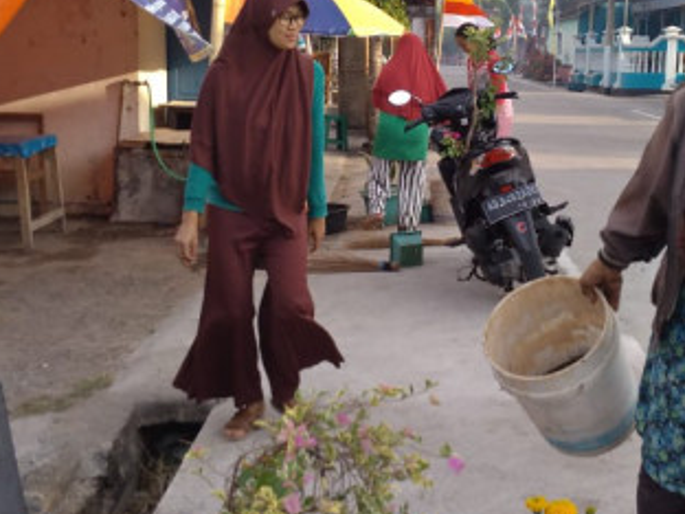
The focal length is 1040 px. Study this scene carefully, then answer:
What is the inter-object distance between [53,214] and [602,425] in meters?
6.29

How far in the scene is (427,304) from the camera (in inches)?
246

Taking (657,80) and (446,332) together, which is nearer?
(446,332)

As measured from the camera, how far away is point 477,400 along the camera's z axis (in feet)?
14.8

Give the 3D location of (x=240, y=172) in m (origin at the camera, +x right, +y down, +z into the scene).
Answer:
(-0.37, -0.31, 3.83)

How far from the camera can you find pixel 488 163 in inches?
244

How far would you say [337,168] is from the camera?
13.0 meters

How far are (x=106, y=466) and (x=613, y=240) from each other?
2256 millimetres

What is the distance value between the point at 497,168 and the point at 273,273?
8.49 feet

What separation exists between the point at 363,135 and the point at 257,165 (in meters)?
13.5

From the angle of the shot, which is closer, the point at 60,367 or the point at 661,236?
the point at 661,236

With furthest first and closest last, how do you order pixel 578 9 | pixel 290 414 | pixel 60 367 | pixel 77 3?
1. pixel 578 9
2. pixel 77 3
3. pixel 60 367
4. pixel 290 414

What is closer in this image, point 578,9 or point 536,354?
point 536,354

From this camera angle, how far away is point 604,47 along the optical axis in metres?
41.6

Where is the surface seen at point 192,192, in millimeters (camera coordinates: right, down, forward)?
(-558, -243, 3911)

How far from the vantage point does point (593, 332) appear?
2.92 meters

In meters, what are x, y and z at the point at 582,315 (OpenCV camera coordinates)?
(0.69, 0.17, 2.93)

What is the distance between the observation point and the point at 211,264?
13.0 ft

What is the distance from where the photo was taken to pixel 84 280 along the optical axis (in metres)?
6.97

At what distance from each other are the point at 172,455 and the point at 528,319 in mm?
2218

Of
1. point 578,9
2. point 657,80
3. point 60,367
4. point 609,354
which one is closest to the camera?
point 609,354

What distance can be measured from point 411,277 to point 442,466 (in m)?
3.25

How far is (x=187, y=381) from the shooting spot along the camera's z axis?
4.08 meters
